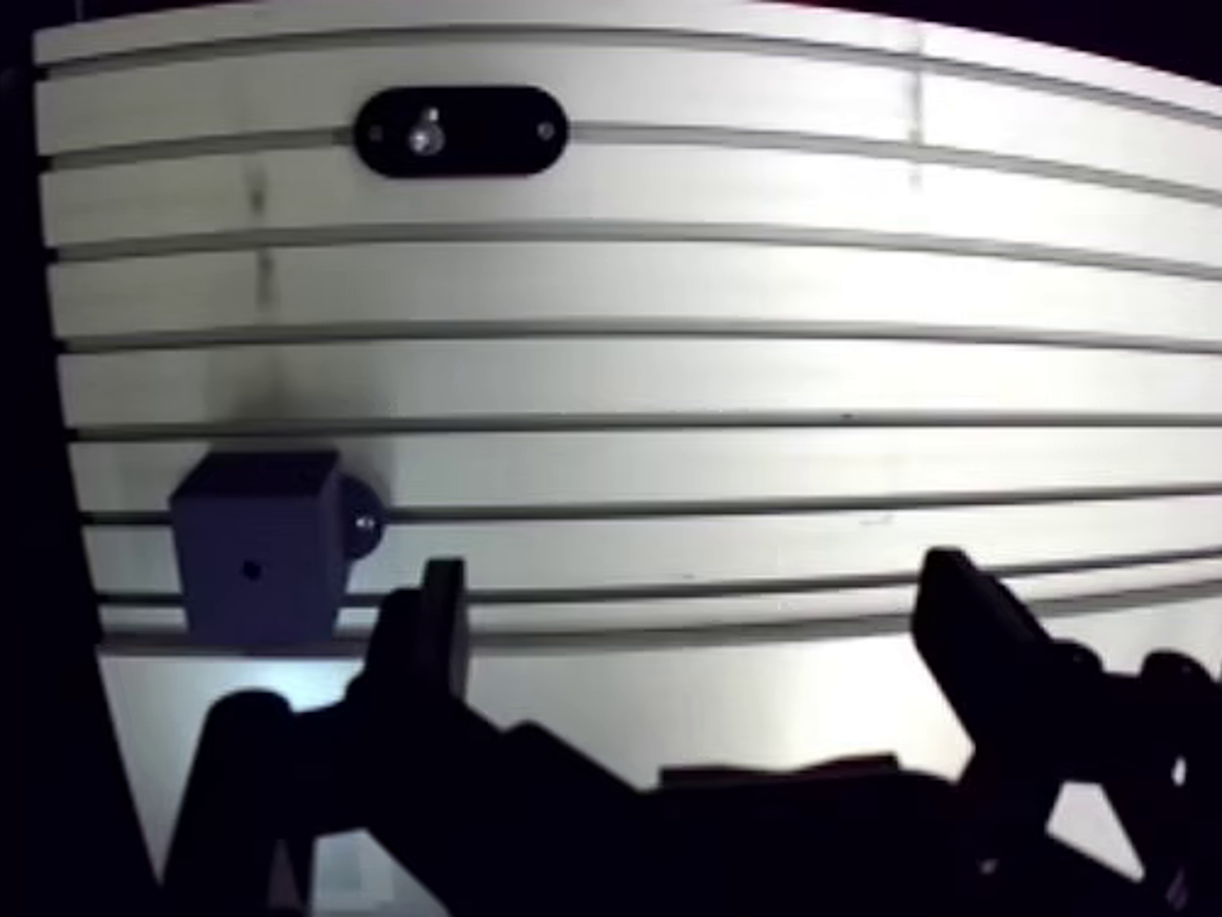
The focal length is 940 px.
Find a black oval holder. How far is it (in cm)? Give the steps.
Position in the image: (462, 132)
Endpoints: (349, 134), (566, 129)
Size in the image = sqrt((566 - 349)^2 + (134 - 129)^2) = 217 px
Physical size ≈ 10.5 cm
Distance = focal length * physical size / size in the image = 940 * 10.5 / 217 = 45.5 cm
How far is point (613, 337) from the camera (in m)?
0.48
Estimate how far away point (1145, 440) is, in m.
0.52
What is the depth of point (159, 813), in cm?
54.1
